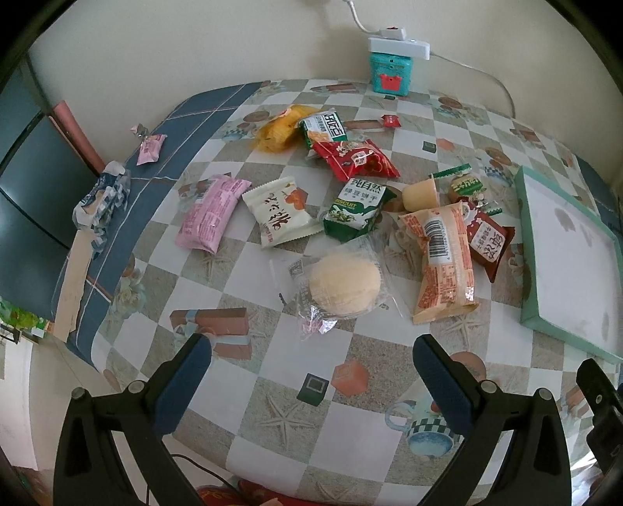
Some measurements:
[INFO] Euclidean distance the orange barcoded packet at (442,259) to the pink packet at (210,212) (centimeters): 25.4
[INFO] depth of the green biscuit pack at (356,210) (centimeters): 24.4
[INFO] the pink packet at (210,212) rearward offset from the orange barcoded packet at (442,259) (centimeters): 7.2
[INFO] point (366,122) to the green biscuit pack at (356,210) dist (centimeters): 23.3
